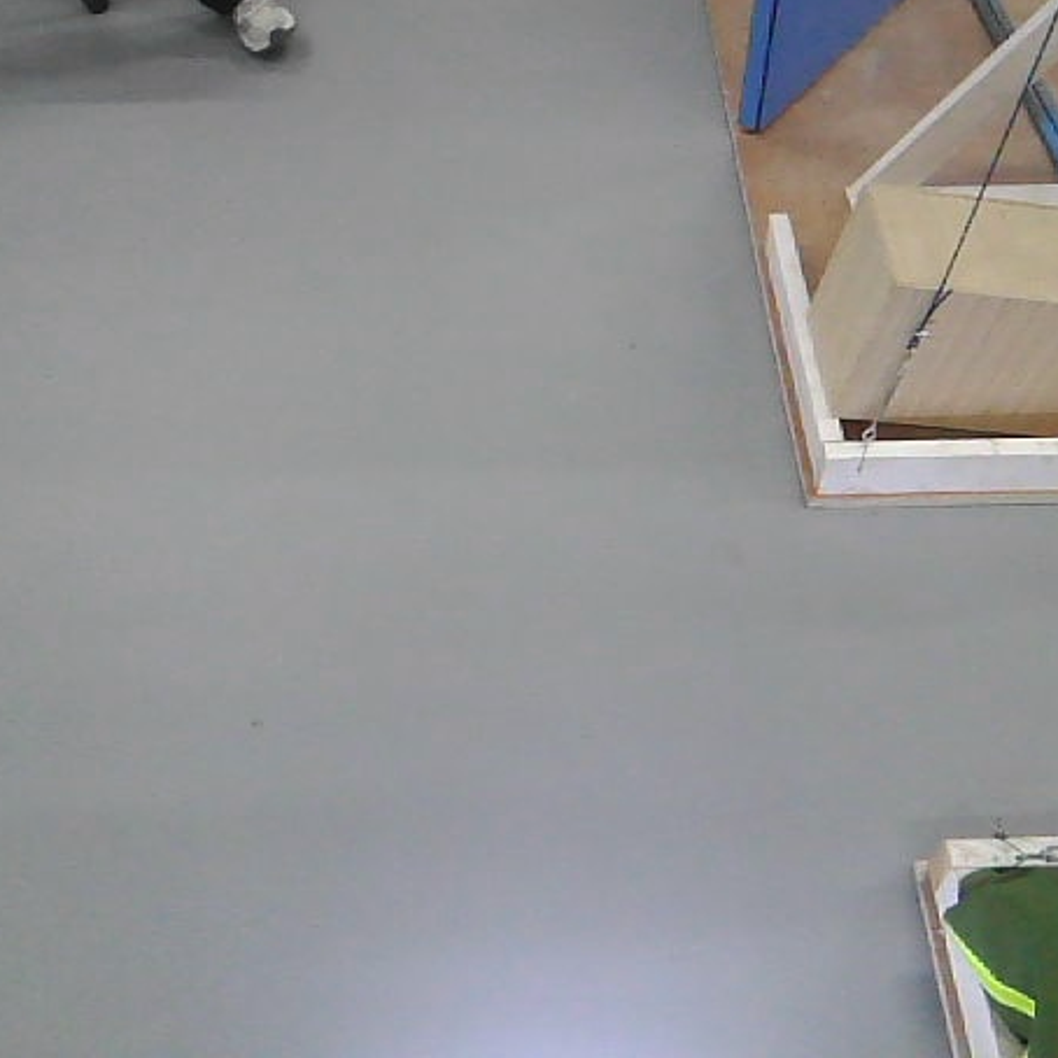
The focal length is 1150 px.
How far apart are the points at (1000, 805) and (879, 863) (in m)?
0.165
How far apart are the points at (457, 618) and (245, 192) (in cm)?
102.7
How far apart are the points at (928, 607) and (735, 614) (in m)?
0.260
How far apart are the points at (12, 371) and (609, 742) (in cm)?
115.2
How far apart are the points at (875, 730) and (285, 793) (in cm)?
72.1
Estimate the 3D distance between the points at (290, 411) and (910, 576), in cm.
95.2
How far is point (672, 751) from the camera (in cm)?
140.2
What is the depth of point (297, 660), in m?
1.476
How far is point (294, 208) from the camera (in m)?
2.061
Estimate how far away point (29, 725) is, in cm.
143.2
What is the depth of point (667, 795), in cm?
136.0
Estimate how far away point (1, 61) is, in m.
2.462
